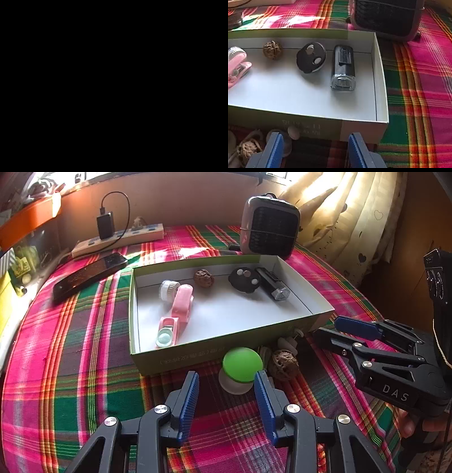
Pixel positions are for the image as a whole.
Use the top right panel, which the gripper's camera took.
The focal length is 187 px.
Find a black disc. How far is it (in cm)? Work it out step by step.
Location: (311, 58)
Edges: (299, 69), (322, 46)
Size in the image = sqrt((322 - 299)^2 + (69 - 46)^2) = 33 px
True size ≈ 4.1 cm
Depth = focal length * true size / size in the image = 187 * 4.1 / 33 = 23.2 cm
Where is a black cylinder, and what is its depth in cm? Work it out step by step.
Location: (343, 67)
Edges: (332, 67), (354, 67)
Size in the image = 354 - 332 = 22 px
True size ≈ 2.4 cm
Depth = focal length * true size / size in the image = 187 * 2.4 / 22 = 20.4 cm
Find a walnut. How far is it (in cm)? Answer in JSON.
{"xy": [272, 49], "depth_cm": 24.2}
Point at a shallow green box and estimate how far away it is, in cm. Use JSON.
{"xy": [363, 126], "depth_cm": 14.3}
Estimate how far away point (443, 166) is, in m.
0.14
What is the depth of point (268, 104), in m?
0.20
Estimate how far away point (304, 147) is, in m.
0.17
